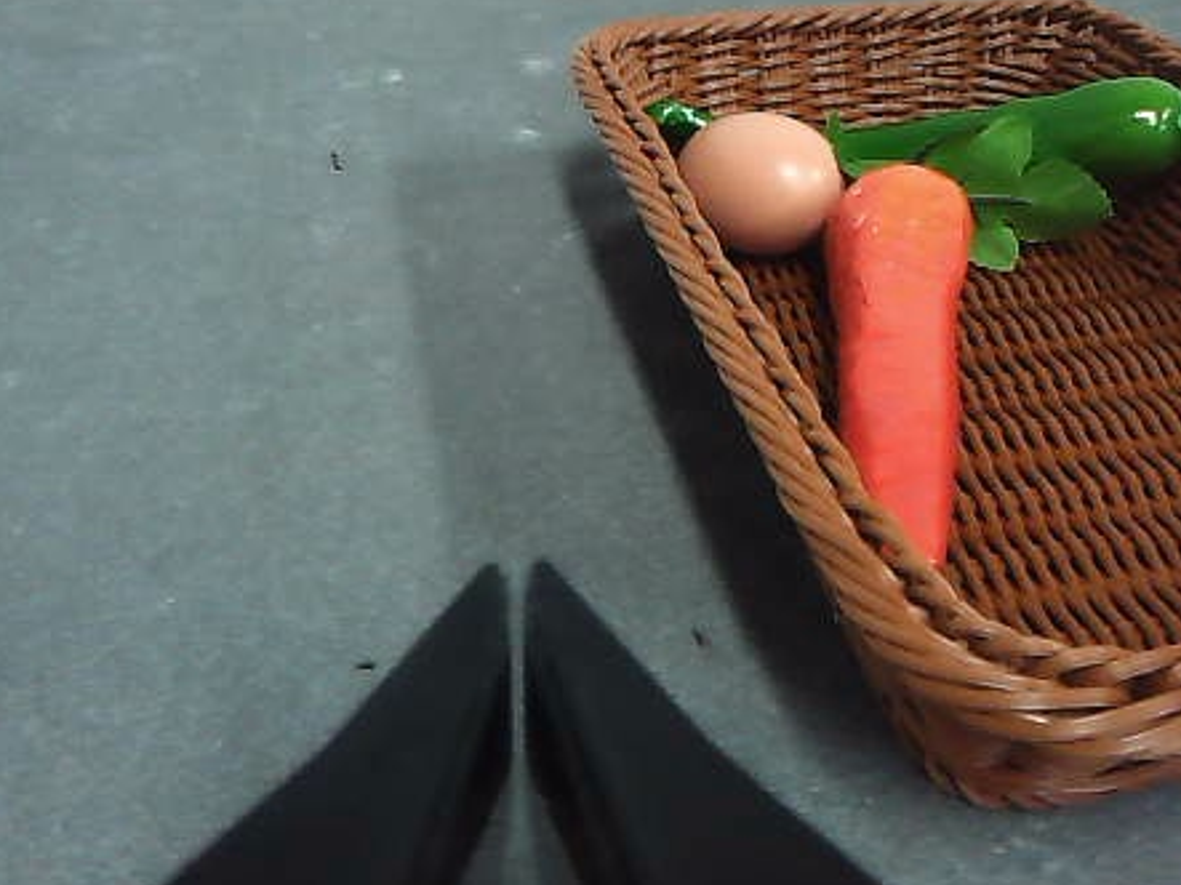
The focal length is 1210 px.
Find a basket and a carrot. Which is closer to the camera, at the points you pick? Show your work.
Basket: at (1134, 617), depth ≈ 25.8 cm
Carrot: at (899, 235), depth ≈ 32.0 cm
Comparison: 25.8 < 32.0
Closer to the camera: basket
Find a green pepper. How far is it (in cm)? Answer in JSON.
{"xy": [1123, 129], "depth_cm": 36.0}
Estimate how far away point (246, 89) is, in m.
0.53
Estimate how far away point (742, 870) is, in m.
0.07
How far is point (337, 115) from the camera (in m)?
0.51
